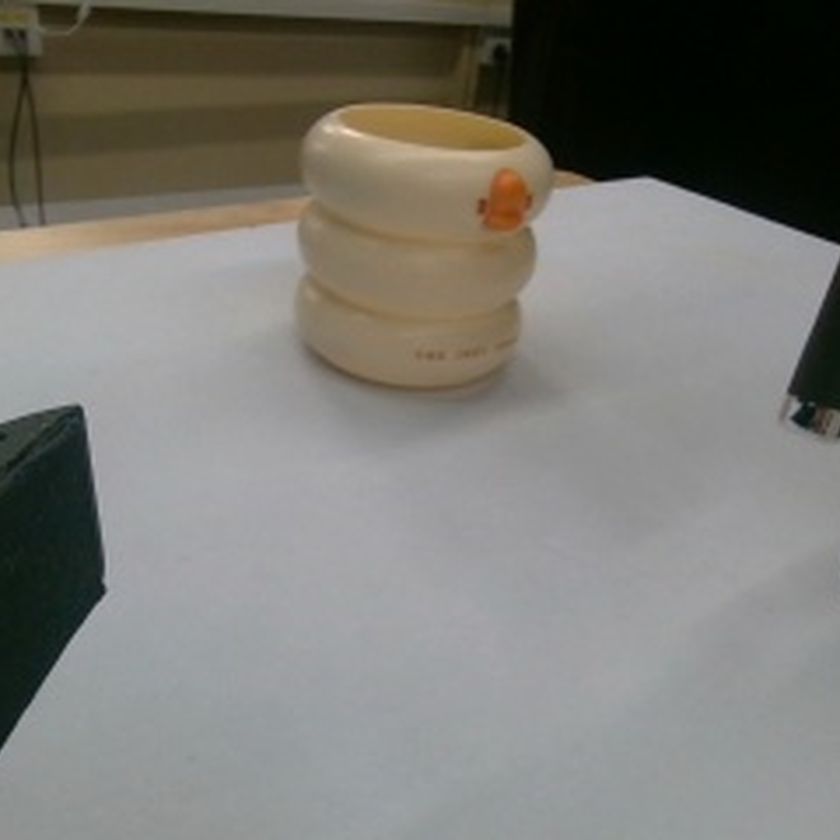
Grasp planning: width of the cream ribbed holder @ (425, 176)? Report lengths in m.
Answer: Around 0.096 m.
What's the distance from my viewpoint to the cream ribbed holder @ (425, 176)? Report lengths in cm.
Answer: Around 27.2 cm.
